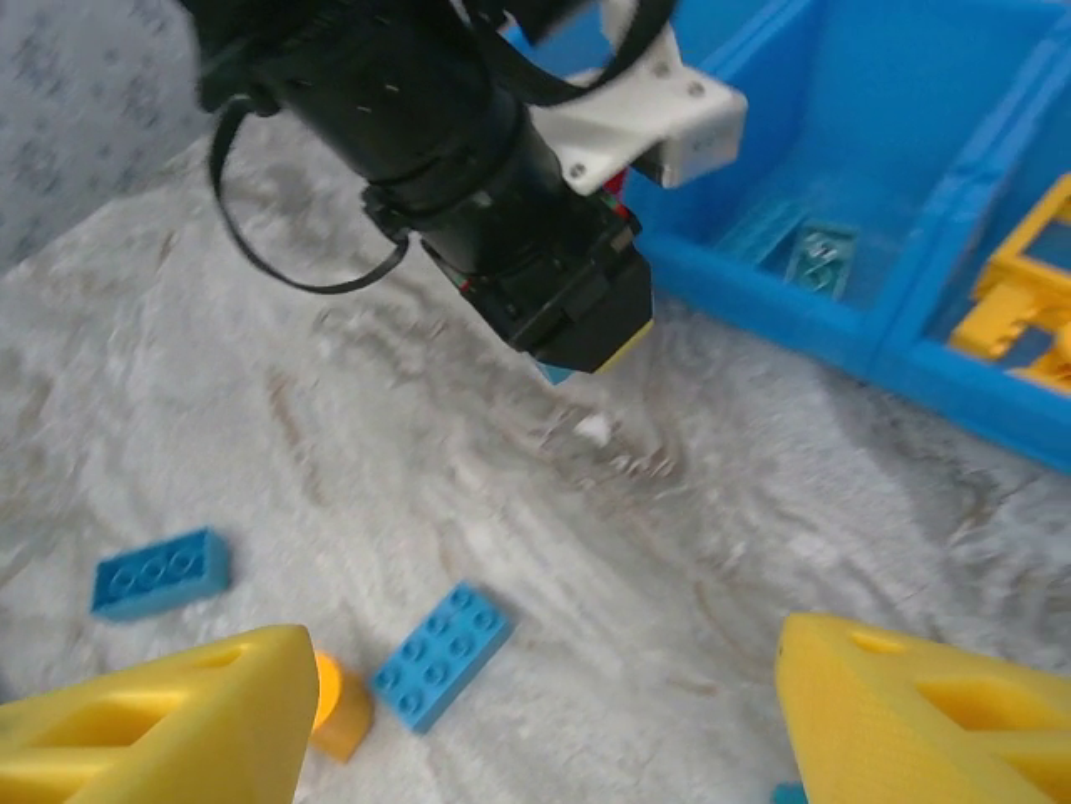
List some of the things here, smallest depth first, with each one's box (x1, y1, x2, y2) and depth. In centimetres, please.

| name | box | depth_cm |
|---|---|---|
| yellow toy brick | [310, 652, 373, 762] | 27.7 |
| blue toy brick | [373, 583, 514, 734] | 30.7 |
| blue plastic bin | [874, 20, 1071, 472] | 31.4 |
| blue toy brick | [90, 528, 229, 621] | 34.5 |
| yellow toy brick | [951, 174, 1071, 360] | 35.4 |
| blue toy brick | [716, 198, 805, 266] | 42.4 |
| blue plastic bin | [628, 0, 1066, 377] | 46.1 |

